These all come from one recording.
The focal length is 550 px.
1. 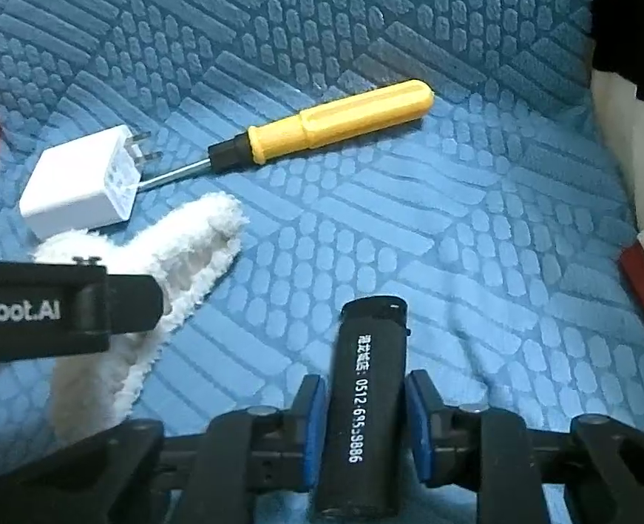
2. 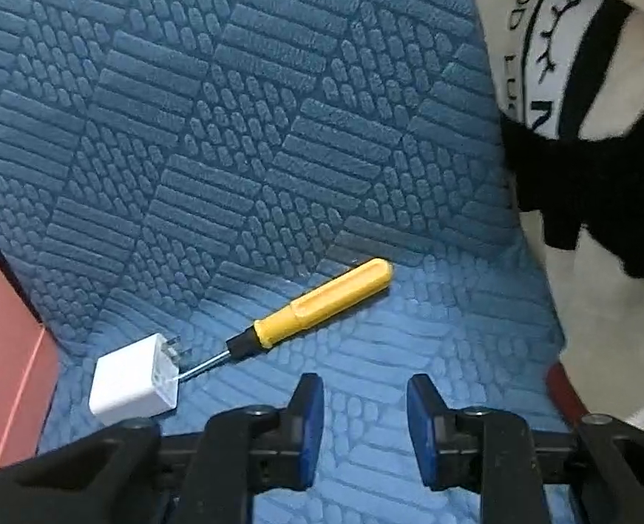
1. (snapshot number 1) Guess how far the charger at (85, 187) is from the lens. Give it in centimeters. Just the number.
23.4
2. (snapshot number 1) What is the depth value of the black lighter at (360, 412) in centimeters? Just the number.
13.3
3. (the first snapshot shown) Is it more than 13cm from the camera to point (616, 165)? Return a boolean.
true
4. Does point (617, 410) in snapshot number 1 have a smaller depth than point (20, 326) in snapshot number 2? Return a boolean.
true
